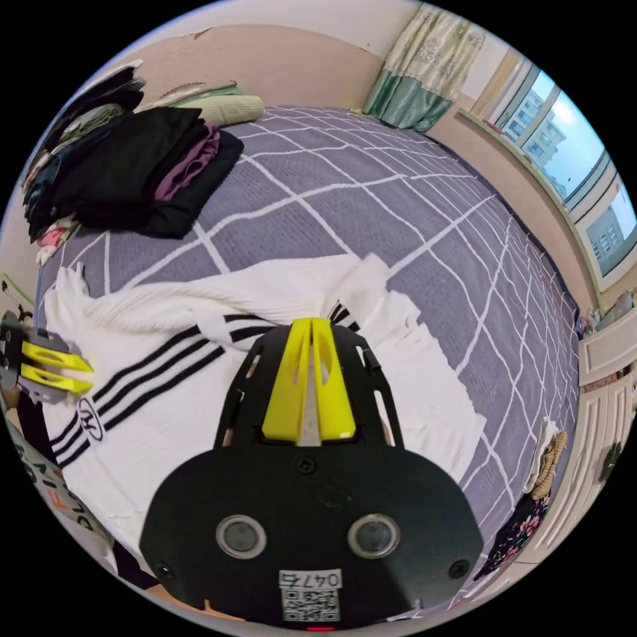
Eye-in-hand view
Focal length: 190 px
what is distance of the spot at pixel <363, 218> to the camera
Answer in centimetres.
30 centimetres.
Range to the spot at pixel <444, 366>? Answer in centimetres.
25 centimetres.
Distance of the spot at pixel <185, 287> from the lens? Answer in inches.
7 inches.
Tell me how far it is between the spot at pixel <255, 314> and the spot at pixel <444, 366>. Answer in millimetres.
284 millimetres.
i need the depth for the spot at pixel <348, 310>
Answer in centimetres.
23 centimetres.
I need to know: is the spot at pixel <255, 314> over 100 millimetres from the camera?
Yes.
